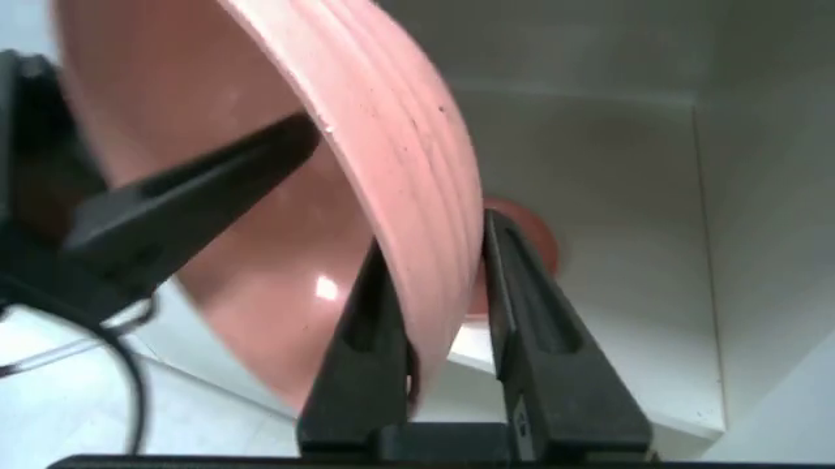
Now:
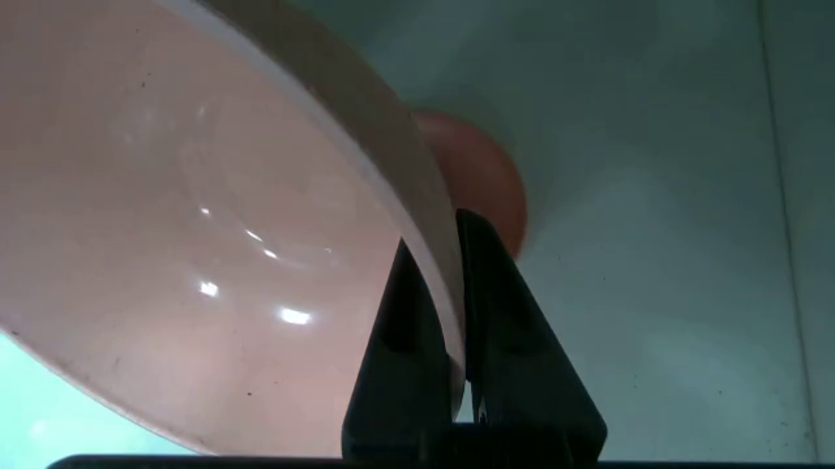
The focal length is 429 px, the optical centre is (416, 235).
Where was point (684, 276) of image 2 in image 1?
[662, 308]
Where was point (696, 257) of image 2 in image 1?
[670, 298]
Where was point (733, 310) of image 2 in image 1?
[692, 328]
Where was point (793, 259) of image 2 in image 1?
[725, 300]
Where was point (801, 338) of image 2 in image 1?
[728, 340]
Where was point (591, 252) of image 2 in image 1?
[605, 290]
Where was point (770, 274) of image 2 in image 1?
[714, 310]
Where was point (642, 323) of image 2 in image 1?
[636, 330]
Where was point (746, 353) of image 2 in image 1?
[698, 350]
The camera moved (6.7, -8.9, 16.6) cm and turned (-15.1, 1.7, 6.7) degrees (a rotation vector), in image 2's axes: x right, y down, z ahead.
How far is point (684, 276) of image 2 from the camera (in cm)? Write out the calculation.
Match in image 1: (662, 308)
Lens distortion: small
Corrected for the turn = (662, 308) rotated by (15.1, -1.7, -6.7) degrees = (645, 166)
Shift in y = 166 - 276 = -110 px
Pixels from centre = 166 - 235 = -69 px
Depth = (focal length × move down - pixels from centre × move ahead) / shift = (429 × (-8.9) - (-69) × 16.6) / (-110) = (-3818.1 - (-1145.4)) / (-110) = -2672.7 / (-110) = 24.3 cm
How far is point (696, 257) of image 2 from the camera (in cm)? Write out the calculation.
Match in image 1: (670, 298)
Lens distortion: small
Corrected for the turn = (670, 298) rotated by (15.1, -1.7, -6.7) degrees = (653, 155)
Shift in y = 155 - 257 = -102 px
Pixels from centre = 155 - 235 = -80 px
Depth = (focal length × move down - pixels from centre × move ahead) / shift = (429 × (-8.9) - (-80) × 16.6) / (-102) = (-3818.1 - (-1328)) / (-102) = -2490.1 / (-102) = 24.4 cm
